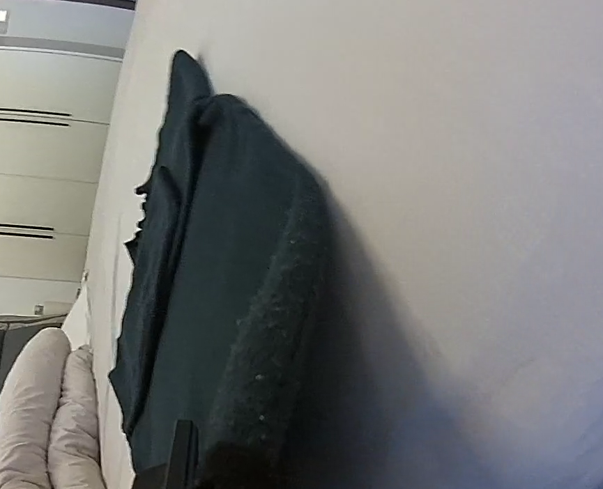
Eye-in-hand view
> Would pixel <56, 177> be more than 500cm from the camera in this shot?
No
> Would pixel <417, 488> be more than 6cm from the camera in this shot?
Yes
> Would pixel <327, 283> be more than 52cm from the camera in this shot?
No
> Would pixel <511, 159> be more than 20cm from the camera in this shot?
No
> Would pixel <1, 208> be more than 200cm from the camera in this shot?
Yes
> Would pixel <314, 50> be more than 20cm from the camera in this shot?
Yes
